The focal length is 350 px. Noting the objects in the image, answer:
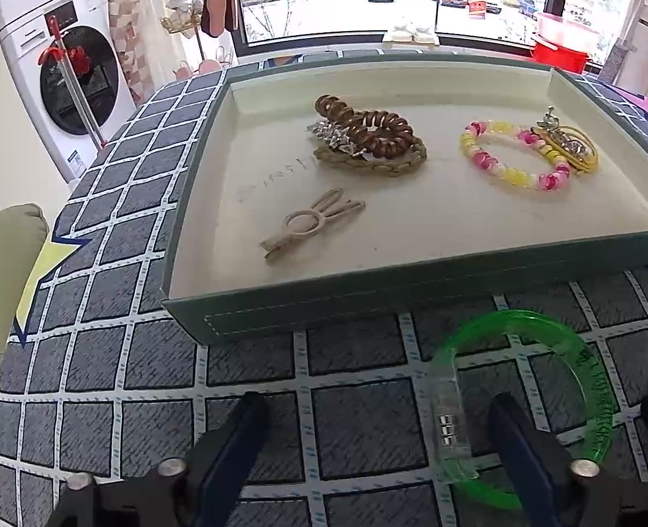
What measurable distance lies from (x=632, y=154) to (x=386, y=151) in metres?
0.19

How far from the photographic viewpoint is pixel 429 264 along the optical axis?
0.11m

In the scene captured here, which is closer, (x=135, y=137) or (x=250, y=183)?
(x=250, y=183)

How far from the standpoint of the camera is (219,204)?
0.19 m

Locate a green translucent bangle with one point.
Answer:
[590,365]

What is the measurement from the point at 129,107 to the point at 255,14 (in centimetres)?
82.7

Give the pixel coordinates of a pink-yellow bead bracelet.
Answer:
(511, 175)

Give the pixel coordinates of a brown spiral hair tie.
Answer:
(375, 130)

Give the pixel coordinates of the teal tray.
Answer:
[431,279]

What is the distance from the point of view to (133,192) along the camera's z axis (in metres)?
0.22

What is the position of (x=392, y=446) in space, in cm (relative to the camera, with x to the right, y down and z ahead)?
(2.2, 6.2, 10.5)

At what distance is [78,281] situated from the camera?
0.581 ft

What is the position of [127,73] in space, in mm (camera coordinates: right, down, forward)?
(-988, -939, 1325)

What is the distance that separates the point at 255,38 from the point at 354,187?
78.73 inches

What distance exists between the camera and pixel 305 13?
61.50 inches

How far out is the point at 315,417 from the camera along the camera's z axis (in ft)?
0.38

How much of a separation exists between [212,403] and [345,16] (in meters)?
2.02

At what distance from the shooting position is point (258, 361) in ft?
0.43

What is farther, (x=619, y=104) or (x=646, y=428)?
(x=619, y=104)

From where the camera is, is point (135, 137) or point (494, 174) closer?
point (494, 174)

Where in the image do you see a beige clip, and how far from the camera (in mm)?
(307, 226), 164 mm

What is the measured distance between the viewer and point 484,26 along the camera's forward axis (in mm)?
1471
